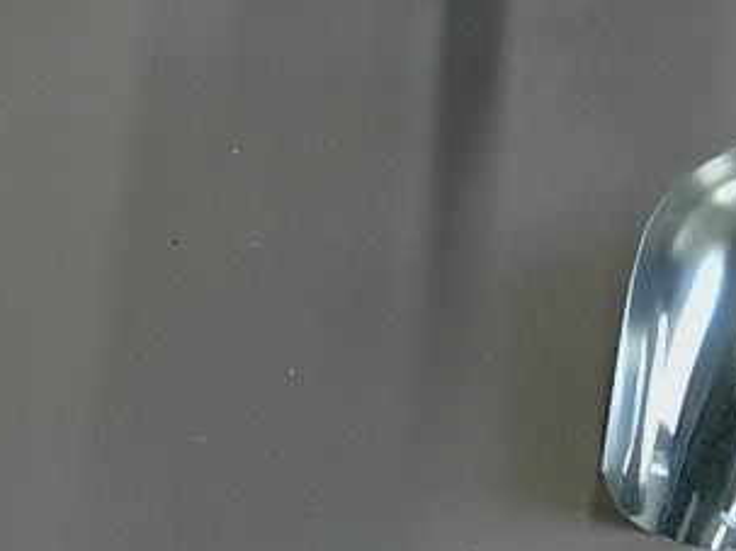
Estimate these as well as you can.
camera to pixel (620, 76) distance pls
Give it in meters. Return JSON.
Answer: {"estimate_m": 0.466}
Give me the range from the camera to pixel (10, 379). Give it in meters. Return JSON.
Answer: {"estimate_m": 0.448}
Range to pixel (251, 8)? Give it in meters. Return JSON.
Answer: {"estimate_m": 0.482}
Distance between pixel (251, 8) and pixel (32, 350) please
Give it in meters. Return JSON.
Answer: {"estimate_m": 0.169}
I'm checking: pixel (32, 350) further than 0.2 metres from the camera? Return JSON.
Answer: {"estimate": true}
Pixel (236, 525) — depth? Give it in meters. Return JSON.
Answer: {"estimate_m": 0.429}
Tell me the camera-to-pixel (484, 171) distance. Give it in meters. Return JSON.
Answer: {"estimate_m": 0.459}
